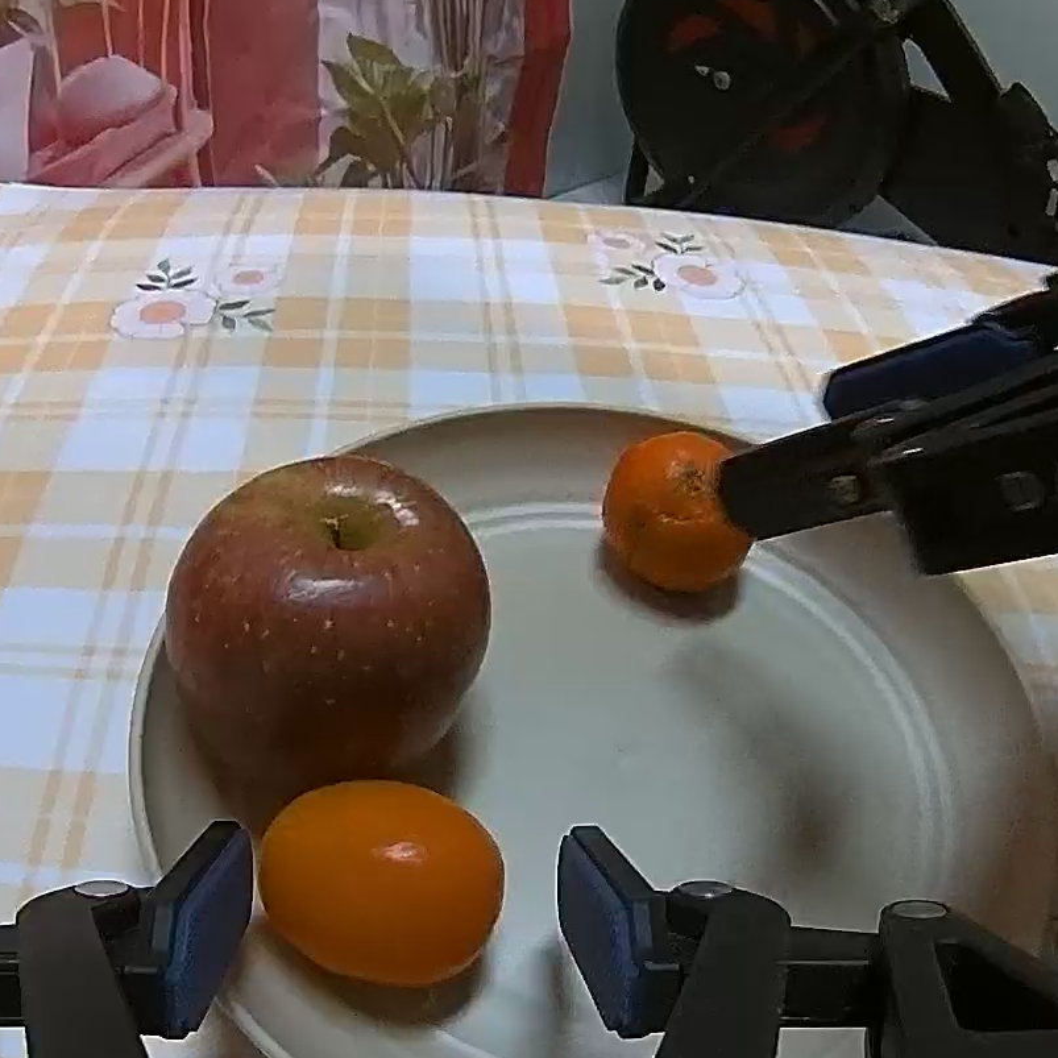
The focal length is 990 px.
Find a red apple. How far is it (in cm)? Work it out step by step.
Pixel: (328, 609)
Edge pixels: (166, 652), (490, 591)
Size in the image = √((490 − 166)² + (652 − 591)²) = 330 px
Actual size ≈ 6.1 cm
Depth = focal length × actual size ÷ size in the image = 990 × 6.1 ÷ 330 = 18.3 cm
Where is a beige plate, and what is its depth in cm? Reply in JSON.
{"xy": [818, 734], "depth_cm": 21.6}
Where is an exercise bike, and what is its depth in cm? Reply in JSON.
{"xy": [767, 92], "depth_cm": 117.1}
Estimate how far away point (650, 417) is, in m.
0.257
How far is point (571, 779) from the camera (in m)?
0.207
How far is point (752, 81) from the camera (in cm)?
117.8
